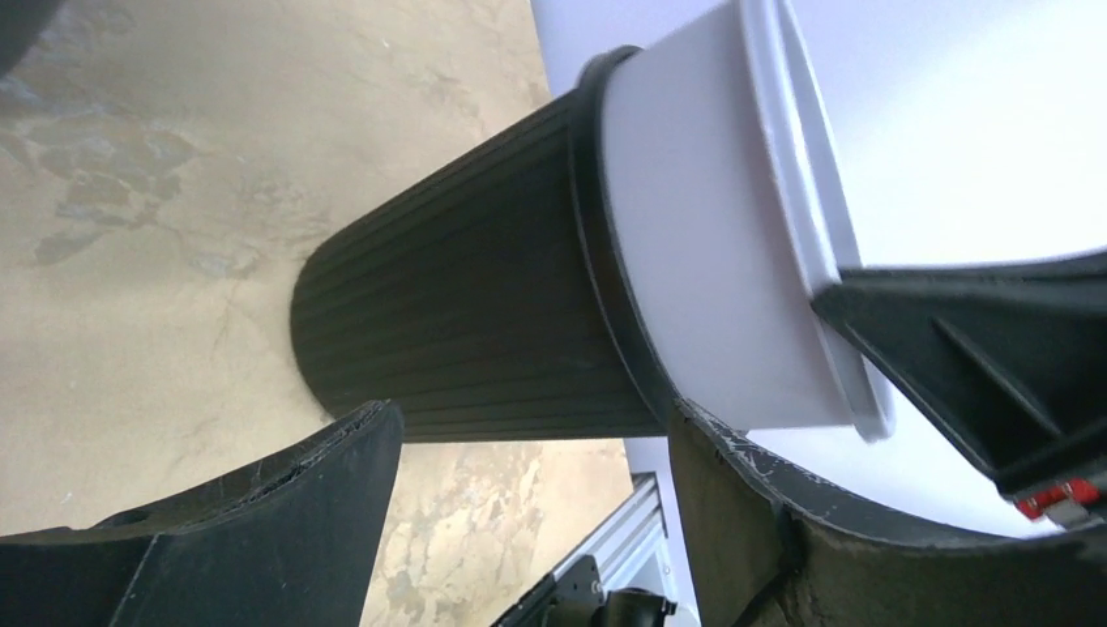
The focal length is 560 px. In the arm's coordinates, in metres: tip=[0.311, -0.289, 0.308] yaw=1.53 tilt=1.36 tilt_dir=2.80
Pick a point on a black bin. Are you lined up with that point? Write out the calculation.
Black bin: at (457, 314)
Going straight down, the gripper lands at: (111, 469)
Gap right in the image ≈ 0.078 m
Gap up in the image ≈ 0.076 m
Image right, in the arm's axes = (cos(yaw), sin(yaw)) = (cos(1.53), sin(1.53)) = (0.041, 0.999)
Image up, in the arm's axes = (-sin(yaw), cos(yaw)) = (-0.999, 0.041)
Move = gap right · image right + gap up · image up = 0.078 · (0.041, 0.999) + 0.076 · (-0.999, 0.041) = (-0.073, 0.081) m
Goal = tip + move = (0.311, -0.289) + (-0.073, 0.081) = (0.238, -0.208) m
Distance to move = √((-0.073)² + 0.081²) = 0.109 m
Lined up (within 0.02 m)? 0.109 ≥ 0.02, so no
